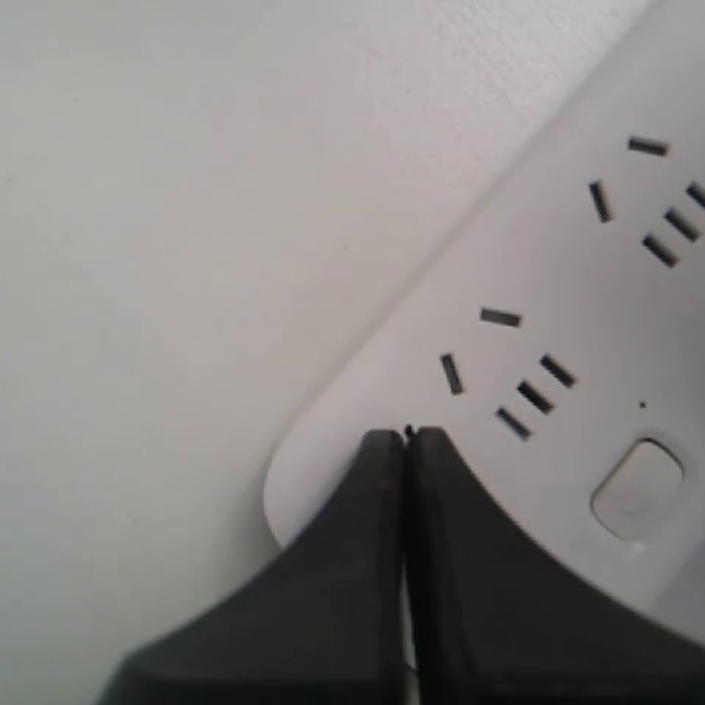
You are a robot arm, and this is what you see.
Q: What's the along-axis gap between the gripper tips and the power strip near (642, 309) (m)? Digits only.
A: 0.018
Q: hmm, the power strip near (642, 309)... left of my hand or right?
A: right
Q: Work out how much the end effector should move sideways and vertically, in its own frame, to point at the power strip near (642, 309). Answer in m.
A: 0.041 to the right / 0.029 up
